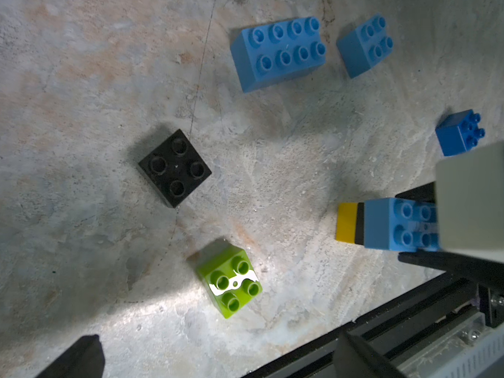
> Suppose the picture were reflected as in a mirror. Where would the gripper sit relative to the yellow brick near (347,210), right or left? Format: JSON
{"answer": "right"}
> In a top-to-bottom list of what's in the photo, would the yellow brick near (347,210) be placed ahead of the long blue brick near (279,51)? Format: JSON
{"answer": "no"}
